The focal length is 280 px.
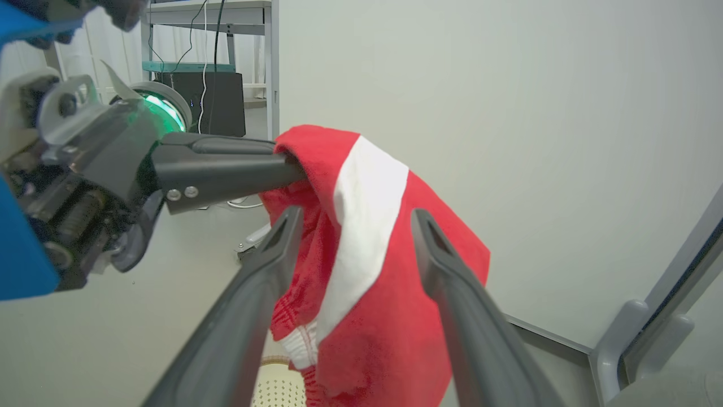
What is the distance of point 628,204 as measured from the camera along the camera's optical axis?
0.487 metres

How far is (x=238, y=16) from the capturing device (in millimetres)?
1025

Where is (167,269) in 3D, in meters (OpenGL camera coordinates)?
(-0.581, -0.207, -0.827)

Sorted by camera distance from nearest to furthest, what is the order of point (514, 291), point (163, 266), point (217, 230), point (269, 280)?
point (269, 280), point (514, 291), point (163, 266), point (217, 230)

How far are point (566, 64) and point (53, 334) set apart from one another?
1.226 meters

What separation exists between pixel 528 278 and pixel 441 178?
0.307m

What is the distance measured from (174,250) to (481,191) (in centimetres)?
95.5

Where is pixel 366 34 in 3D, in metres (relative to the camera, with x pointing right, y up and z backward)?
(0.019, 0.382, -0.619)

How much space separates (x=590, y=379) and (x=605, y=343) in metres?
0.116

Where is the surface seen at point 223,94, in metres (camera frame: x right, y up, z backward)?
(-0.949, 0.759, -1.923)

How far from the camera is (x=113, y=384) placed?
52.5 centimetres

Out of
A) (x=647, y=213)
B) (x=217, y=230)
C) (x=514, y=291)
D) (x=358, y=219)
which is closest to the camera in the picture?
(x=358, y=219)

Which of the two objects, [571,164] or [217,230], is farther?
[217,230]

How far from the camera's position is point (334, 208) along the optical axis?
108 millimetres

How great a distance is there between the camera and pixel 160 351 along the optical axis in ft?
1.963

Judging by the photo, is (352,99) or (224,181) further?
(352,99)

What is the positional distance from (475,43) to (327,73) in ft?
1.159

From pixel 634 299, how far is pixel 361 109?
0.726 meters

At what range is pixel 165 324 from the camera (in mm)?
661

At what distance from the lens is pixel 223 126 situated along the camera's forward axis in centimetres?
204.1

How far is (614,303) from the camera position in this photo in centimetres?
55.4

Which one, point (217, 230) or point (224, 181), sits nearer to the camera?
point (224, 181)

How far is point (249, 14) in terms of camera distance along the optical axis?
100.4 cm
